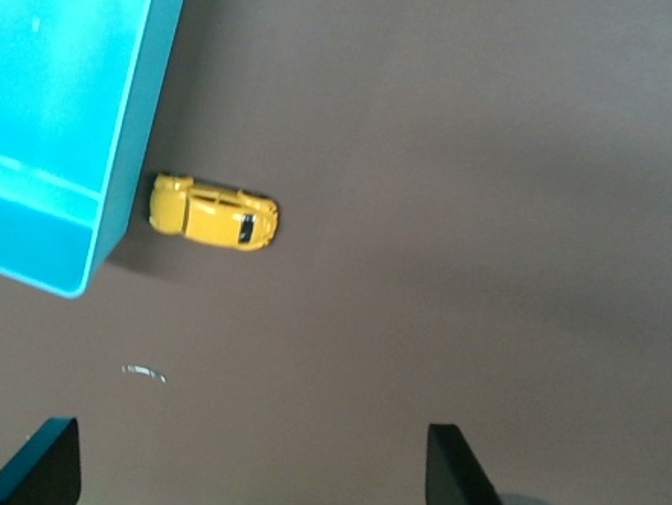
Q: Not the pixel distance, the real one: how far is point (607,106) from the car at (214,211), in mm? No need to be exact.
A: 312 mm
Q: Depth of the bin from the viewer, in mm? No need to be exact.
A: 412 mm
